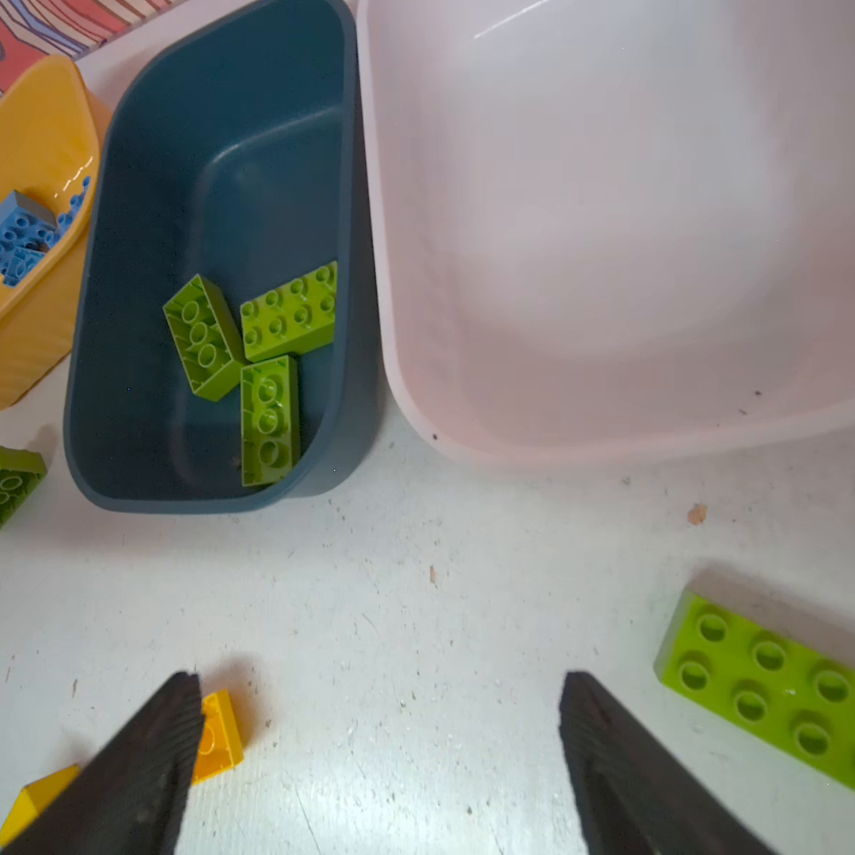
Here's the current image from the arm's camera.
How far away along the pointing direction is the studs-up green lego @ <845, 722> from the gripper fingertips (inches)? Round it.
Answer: 1 inch more.
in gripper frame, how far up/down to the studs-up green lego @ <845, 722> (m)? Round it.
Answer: It's 0.05 meters down in the gripper's frame.
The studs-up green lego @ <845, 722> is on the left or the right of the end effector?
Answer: From what I can see, right.
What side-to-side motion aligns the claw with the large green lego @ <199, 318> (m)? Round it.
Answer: 0.10 meters left, approximately.
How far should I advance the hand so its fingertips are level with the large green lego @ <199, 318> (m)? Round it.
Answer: About 0.22 meters.
